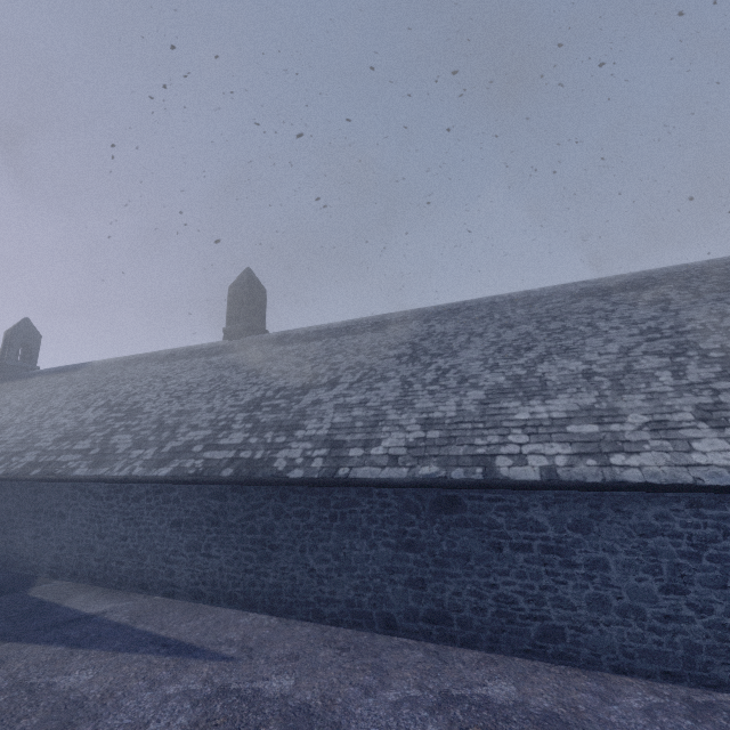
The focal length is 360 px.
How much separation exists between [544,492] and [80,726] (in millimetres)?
7622

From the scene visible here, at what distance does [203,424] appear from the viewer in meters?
11.7

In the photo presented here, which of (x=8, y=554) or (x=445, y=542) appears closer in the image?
(x=445, y=542)

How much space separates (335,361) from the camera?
13.2 metres

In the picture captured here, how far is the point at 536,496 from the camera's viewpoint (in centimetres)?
655

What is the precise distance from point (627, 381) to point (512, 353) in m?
2.82

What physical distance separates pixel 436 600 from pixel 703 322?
29.9 ft

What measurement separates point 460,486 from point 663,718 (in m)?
3.77

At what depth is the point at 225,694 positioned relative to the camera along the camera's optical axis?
213 inches

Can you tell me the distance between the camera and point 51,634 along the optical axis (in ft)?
24.1

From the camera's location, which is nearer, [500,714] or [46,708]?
[500,714]

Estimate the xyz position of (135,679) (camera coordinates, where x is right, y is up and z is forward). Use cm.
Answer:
(-367, -501, 582)

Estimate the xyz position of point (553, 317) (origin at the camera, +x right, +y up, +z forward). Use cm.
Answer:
(587, 147, 1136)

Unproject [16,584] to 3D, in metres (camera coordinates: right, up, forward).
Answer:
(-9.83, -6.19, 10.30)

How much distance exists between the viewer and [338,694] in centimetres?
536

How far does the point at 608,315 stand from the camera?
34.5ft

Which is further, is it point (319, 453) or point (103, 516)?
point (103, 516)

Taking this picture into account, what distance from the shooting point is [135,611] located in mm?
8320

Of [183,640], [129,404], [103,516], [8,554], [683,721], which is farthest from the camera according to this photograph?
[129,404]

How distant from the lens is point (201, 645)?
22.4 feet

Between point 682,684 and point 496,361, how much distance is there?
6790mm

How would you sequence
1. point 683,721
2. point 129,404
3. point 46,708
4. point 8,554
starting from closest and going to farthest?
point 683,721 < point 46,708 < point 8,554 < point 129,404

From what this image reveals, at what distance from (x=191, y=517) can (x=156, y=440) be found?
3494mm
